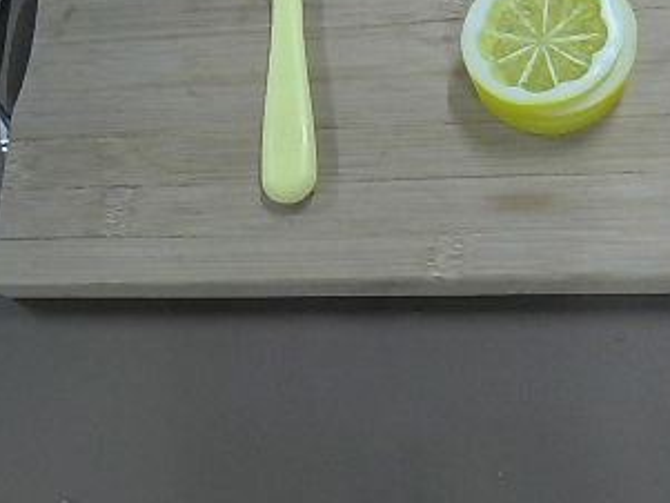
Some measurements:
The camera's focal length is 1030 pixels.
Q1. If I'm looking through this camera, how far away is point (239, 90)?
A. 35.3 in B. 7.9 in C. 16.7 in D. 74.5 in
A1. C

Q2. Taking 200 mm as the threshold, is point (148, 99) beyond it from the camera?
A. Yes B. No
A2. A

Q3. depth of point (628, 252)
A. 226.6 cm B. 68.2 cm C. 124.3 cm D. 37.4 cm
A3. D

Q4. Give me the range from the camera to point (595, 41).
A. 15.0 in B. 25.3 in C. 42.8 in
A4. A

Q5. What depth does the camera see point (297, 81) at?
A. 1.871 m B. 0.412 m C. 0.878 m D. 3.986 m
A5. B

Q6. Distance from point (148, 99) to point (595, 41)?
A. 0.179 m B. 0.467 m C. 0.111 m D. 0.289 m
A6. A

